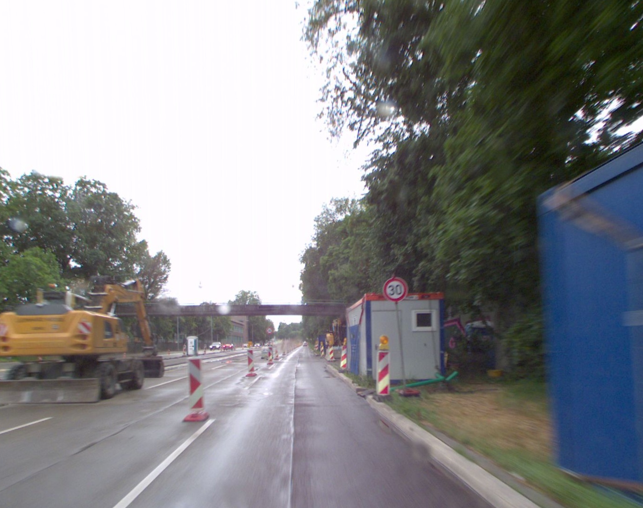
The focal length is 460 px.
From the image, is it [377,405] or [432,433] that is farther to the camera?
[377,405]

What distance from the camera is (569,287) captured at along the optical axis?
442cm

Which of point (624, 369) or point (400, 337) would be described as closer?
point (624, 369)

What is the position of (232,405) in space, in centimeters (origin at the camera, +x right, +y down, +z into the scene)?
(-220, 363, 1046)

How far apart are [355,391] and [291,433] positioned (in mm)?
6495

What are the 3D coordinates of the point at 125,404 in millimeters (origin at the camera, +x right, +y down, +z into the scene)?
(-5042, 3771, 10822)

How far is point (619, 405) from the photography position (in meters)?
3.66

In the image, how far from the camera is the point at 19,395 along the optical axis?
10801 mm

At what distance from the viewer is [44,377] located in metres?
11.5

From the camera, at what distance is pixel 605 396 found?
3831 millimetres

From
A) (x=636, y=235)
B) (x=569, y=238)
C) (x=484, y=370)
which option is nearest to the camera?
(x=636, y=235)

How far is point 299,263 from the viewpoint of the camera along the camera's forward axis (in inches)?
2732

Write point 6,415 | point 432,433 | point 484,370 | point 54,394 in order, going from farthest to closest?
1. point 484,370
2. point 54,394
3. point 6,415
4. point 432,433

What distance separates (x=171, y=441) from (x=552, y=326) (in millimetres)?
5393

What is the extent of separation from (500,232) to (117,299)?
499 inches

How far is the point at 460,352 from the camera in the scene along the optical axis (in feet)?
59.1

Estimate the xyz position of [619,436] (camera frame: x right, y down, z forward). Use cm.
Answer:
(238, 145, 362)

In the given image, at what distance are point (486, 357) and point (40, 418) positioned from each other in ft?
46.8

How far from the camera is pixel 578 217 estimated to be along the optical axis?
426 centimetres

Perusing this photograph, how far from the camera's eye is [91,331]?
37.4 feet

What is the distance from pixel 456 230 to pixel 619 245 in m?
4.44

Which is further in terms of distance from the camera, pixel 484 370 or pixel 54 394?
pixel 484 370

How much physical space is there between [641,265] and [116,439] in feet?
22.9
